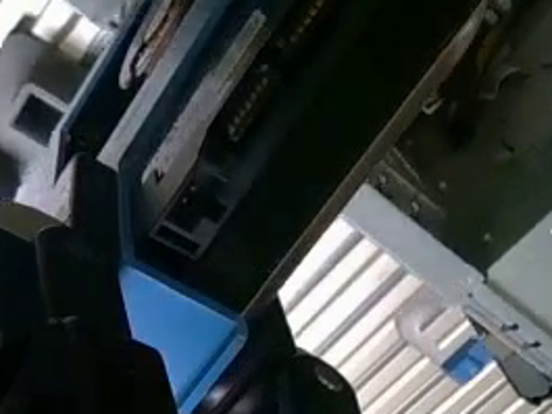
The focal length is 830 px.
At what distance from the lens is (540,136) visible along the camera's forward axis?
15.11 inches

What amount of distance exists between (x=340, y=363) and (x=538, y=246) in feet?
0.799

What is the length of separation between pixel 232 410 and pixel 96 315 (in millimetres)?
38

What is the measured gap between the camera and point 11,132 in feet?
1.531

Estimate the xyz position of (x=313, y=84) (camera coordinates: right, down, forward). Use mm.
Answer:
(5, -18, 130)

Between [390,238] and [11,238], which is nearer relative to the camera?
[11,238]

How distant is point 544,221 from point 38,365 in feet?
0.955

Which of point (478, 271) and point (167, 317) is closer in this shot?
point (167, 317)

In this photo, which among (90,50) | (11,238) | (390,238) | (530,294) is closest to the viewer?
(11,238)

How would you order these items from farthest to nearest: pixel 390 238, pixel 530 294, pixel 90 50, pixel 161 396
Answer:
pixel 90 50 > pixel 530 294 > pixel 390 238 > pixel 161 396

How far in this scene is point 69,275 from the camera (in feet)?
0.344

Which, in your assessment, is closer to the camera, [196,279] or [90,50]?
[196,279]

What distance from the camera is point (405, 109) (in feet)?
0.430

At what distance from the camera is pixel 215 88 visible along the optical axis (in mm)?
137

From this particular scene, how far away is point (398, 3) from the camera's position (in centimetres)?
12.8

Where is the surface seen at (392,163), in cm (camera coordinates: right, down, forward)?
(5.2, -2.0, 40.0)

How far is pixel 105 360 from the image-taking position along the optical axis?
0.287 feet

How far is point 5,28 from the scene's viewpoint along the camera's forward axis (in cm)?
44.8

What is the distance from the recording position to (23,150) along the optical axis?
18.63 inches

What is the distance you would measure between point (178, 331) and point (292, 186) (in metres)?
0.029

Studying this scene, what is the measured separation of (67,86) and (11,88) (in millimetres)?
38

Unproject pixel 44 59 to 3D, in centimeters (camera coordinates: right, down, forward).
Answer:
(-12.9, -8.3, 45.5)

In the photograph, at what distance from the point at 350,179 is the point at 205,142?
0.077ft
